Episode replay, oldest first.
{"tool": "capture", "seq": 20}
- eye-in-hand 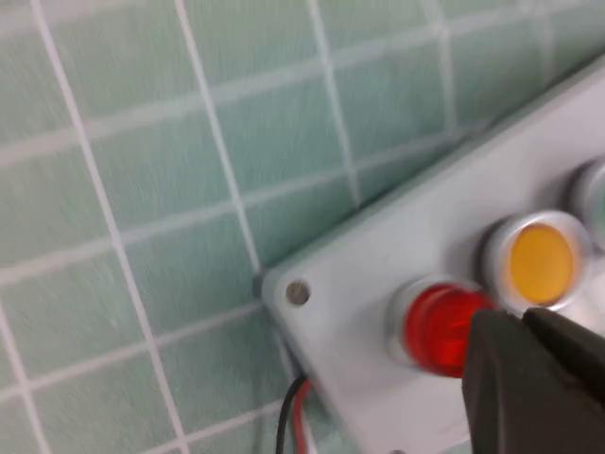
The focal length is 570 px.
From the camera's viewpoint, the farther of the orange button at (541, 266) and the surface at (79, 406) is the surface at (79, 406).
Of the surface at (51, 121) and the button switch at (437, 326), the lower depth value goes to the button switch at (437, 326).
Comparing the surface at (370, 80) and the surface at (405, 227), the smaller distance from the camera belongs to the surface at (405, 227).
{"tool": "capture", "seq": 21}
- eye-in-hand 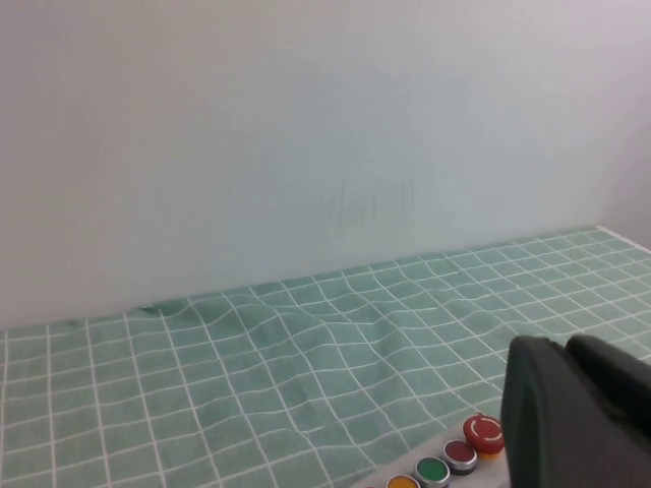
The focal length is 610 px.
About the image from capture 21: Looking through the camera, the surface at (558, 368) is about 10.0 centimeters away.
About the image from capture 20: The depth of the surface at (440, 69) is 24.5 centimeters.
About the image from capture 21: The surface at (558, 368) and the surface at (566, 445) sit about 2.3 centimeters from each other.
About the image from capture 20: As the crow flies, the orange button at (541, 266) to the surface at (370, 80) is 10.9 centimeters.
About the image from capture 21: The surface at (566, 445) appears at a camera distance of 7.9 centimeters.
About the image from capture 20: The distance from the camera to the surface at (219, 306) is 23.2 centimeters.
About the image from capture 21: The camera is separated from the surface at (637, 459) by 7.5 centimeters.
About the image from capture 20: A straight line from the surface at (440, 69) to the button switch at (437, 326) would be 13.0 centimeters long.
